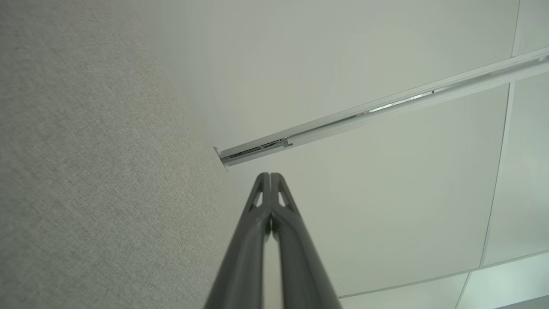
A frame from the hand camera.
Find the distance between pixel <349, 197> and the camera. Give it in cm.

Seen from the camera, pixel <349, 197> lies at a depth of 90.1cm.

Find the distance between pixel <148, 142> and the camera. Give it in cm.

Seen from the camera, pixel <148, 142> lies at a depth of 24.2cm.

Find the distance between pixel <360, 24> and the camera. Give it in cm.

Seen from the camera, pixel <360, 24> lies at a depth of 59.9cm.

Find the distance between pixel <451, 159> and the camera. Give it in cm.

Seen from the camera, pixel <451, 159> lies at a depth of 80.3cm.

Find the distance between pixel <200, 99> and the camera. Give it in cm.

Seen from the camera, pixel <200, 99> lies at a depth of 70.9cm.

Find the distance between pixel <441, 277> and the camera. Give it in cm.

Seen from the camera, pixel <441, 277> lies at a depth of 114.9cm.

